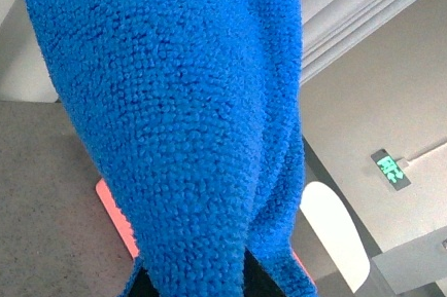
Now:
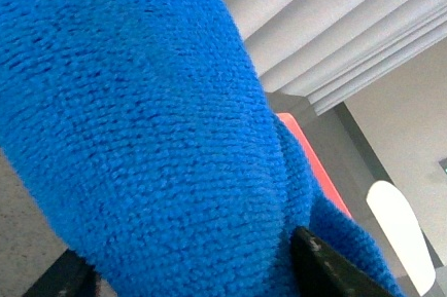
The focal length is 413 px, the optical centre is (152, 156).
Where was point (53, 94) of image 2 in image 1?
moved
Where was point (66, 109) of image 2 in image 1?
moved
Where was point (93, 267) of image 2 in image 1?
on the gripper
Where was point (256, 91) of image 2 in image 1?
moved
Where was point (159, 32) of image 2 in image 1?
moved
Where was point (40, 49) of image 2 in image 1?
moved
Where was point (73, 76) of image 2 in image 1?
moved
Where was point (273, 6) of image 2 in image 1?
hidden
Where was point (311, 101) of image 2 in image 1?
hidden
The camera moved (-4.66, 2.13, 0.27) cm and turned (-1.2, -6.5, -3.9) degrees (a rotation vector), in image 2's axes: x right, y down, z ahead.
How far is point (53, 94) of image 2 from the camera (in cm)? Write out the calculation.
In image 1: it moved, so can't triangulate
Depth by eye ≈ 8.6 cm
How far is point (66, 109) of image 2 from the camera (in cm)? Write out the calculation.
In image 1: it moved, so can't triangulate
Depth by eye ≈ 8.5 cm
